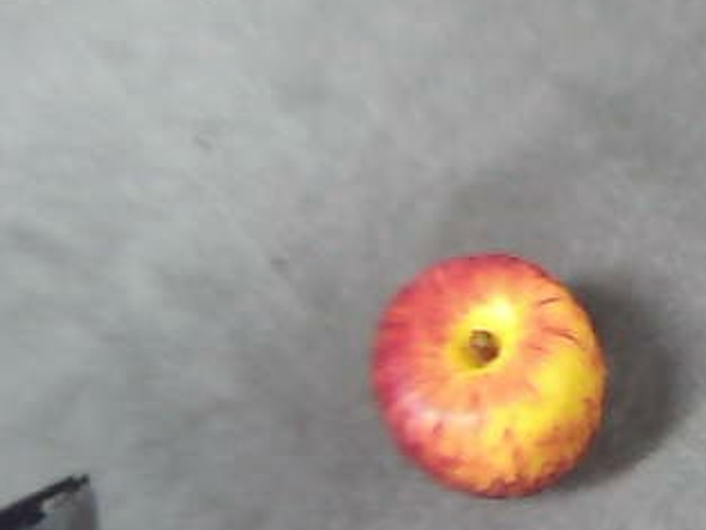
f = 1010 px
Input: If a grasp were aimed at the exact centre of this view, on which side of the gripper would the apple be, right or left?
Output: Right.
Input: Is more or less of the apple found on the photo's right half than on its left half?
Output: More.
